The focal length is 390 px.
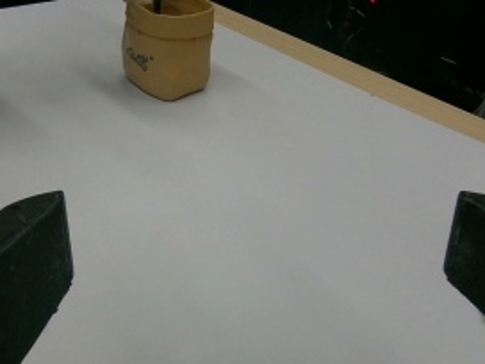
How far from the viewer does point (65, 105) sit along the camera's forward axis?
321 mm

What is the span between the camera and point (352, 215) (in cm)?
26.3

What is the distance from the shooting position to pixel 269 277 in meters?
0.217

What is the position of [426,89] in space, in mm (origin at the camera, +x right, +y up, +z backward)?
(825, 412, -1768)

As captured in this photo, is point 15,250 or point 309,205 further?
point 309,205

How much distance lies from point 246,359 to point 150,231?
0.093 m

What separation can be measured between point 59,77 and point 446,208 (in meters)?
0.345

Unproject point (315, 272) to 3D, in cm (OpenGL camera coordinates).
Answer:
(4.1, -5.1, -22.4)

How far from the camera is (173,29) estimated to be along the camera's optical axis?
302 mm

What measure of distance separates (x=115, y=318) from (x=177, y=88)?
211 mm

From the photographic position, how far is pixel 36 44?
0.401 meters

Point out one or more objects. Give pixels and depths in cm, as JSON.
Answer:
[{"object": "pot", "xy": [168, 41], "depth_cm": 30.9}]

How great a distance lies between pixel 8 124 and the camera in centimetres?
29.3

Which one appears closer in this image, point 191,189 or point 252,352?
point 252,352

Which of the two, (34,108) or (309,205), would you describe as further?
(34,108)

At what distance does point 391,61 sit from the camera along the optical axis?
1855mm

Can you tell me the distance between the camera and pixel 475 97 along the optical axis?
176.7cm

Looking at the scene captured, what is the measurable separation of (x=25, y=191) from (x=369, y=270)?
218mm
